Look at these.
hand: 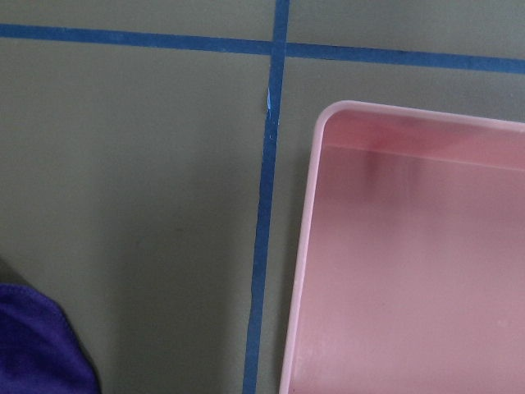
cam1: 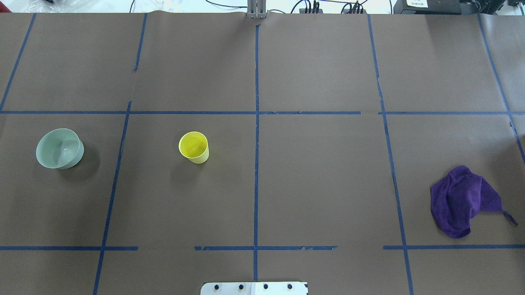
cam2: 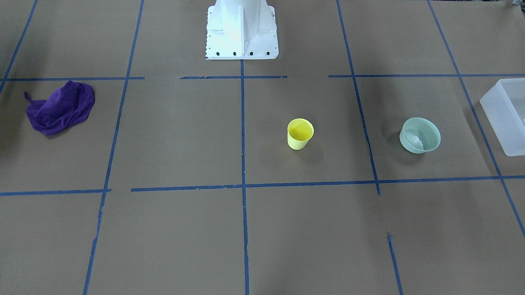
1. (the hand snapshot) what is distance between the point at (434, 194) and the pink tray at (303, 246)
Approx. 14.3 cm.
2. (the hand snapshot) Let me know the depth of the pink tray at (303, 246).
Approx. 18.1 cm.
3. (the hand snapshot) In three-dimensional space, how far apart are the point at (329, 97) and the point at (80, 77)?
Approx. 18.7 cm.
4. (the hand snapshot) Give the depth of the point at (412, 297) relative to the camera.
Approx. 27.9 cm.
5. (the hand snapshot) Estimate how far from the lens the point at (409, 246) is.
Approx. 27.8 cm.
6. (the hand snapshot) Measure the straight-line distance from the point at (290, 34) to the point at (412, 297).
Approx. 21.3 cm.
